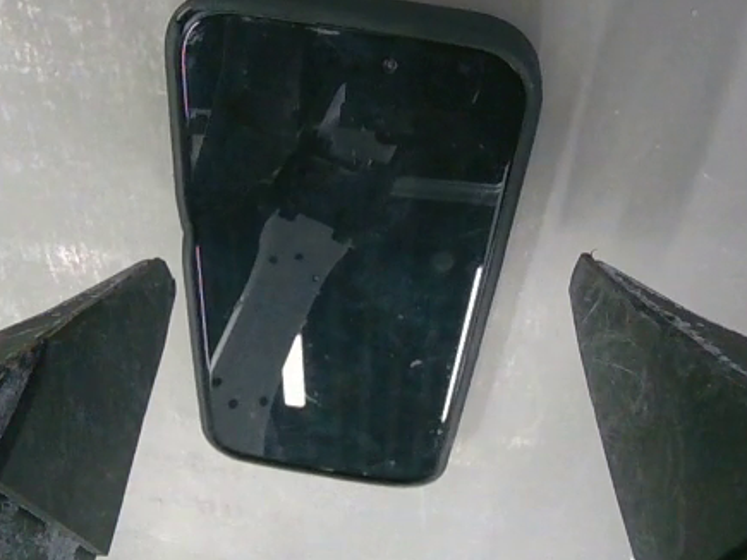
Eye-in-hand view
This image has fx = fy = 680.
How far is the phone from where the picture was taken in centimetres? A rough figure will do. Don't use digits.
sixteen centimetres
